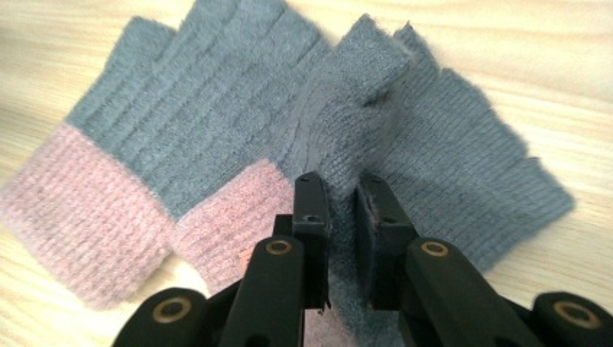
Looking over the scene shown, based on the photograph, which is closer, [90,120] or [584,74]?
[584,74]

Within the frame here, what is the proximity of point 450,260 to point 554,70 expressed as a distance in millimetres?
113

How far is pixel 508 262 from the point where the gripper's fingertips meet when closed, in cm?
6.9

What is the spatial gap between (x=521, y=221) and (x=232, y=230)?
0.289 ft

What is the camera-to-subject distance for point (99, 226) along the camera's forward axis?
13.2cm

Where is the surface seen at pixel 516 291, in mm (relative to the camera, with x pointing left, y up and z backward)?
(-76, -43, -113)

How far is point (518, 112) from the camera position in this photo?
0.12 metres

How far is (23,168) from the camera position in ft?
0.47

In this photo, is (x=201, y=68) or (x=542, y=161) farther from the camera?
(x=201, y=68)

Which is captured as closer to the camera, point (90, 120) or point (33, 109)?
point (90, 120)

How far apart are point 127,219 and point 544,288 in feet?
0.54

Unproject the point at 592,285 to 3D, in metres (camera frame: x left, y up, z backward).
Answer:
(-0.101, -0.040, -0.110)

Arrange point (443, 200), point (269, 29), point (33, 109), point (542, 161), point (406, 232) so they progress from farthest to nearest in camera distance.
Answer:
point (33, 109)
point (269, 29)
point (542, 161)
point (443, 200)
point (406, 232)

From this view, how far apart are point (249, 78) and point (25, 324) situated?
158mm

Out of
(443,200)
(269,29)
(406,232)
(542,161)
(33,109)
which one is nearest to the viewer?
(406,232)

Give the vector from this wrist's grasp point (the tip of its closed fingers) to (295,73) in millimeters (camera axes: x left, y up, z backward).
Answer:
(13, 51, -26)

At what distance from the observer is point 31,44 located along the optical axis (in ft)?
0.60

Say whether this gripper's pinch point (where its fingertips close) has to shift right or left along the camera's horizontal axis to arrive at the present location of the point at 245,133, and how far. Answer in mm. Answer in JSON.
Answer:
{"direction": "left", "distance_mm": 35}

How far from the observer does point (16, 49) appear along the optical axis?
0.605ft

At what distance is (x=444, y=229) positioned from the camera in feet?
0.31

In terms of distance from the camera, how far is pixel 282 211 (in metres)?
0.10

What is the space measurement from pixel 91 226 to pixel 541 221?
6.88 inches

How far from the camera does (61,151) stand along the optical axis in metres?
0.14

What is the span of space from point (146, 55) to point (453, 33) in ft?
0.47

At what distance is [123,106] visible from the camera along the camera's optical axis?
14.8 centimetres

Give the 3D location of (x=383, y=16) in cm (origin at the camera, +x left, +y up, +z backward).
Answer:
(-3.6, 7.2, -14.5)

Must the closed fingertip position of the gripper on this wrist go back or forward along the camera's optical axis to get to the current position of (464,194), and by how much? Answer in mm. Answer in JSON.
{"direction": "back", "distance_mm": 19}
